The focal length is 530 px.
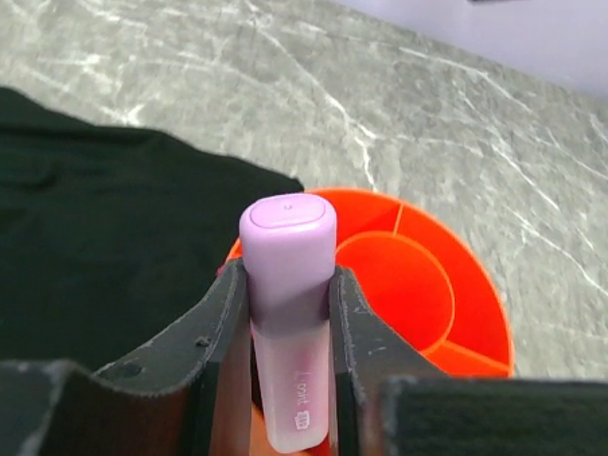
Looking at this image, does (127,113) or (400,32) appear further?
(400,32)

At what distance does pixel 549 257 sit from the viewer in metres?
0.43

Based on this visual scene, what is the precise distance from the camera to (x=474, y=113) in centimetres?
51.3

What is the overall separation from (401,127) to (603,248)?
0.21 meters

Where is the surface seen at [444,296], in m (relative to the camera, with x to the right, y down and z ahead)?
(0.066, 0.032, 0.245)

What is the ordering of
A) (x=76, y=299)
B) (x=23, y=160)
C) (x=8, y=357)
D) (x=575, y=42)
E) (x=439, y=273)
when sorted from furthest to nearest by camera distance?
(x=575, y=42)
(x=23, y=160)
(x=76, y=299)
(x=8, y=357)
(x=439, y=273)

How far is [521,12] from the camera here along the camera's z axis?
54.2 centimetres

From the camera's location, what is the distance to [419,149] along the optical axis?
1.528 ft

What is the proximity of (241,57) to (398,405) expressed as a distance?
1.576 ft

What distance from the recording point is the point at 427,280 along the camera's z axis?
25.2 centimetres

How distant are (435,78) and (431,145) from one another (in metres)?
0.10

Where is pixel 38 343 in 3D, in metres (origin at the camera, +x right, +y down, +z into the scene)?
(-0.140, 0.061, 0.282)

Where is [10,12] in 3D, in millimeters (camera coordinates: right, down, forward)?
(-247, -181, 441)

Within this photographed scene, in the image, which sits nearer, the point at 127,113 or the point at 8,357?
the point at 8,357

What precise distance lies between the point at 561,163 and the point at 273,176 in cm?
30.6

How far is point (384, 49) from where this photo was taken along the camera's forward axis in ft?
1.76

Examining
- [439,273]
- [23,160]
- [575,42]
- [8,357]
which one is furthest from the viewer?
[575,42]

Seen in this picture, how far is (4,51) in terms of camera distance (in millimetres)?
416

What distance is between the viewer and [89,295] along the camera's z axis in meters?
0.30

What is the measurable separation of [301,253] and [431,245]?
0.627ft

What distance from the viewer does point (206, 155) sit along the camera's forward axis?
0.37 meters

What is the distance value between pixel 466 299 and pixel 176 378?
0.25 m

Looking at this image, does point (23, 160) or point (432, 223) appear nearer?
point (432, 223)
